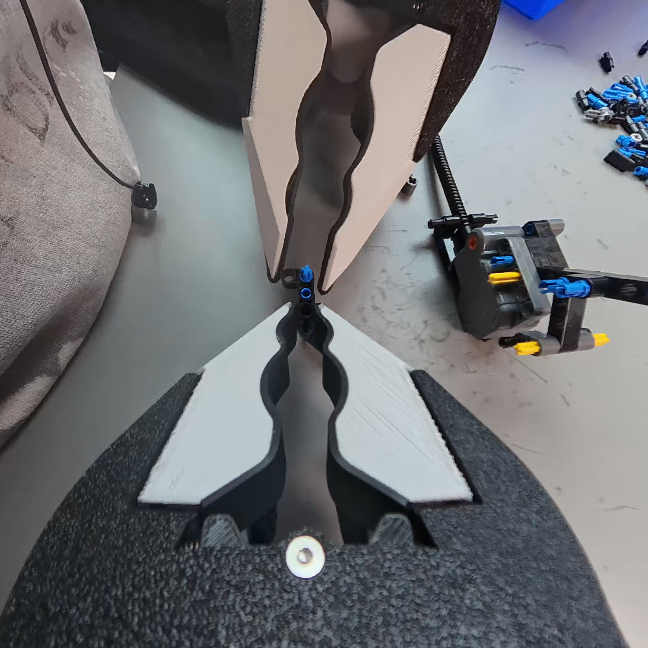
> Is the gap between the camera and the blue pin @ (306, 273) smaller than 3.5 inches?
nope
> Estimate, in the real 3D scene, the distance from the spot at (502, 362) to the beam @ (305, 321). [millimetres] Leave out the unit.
108
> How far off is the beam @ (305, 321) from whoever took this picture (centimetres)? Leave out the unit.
14.8
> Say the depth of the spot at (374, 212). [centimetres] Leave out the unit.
14.6
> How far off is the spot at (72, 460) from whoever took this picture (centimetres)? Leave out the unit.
13.5
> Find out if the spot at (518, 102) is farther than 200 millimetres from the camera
yep
